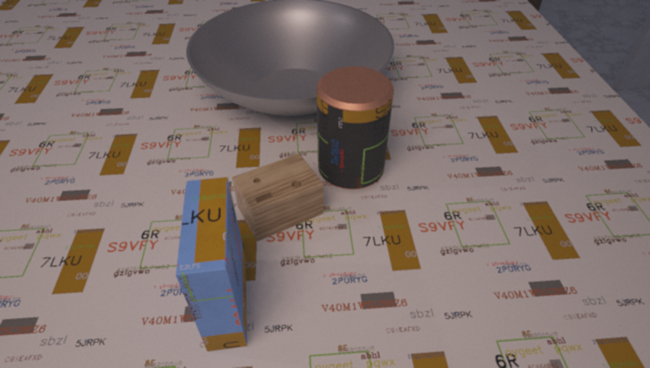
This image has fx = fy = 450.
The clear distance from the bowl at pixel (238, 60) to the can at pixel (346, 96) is 0.6 centimetres.
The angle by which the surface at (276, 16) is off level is 54°.
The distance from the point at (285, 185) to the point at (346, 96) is 10.0 centimetres.
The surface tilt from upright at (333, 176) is 0°.
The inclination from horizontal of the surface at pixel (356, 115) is 90°.
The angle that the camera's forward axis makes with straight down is 45°.
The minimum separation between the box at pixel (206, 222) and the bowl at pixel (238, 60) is 15.3 centimetres.
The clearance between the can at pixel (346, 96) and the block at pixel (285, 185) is 2.3 centimetres.
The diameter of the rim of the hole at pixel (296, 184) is 0.9 centimetres.
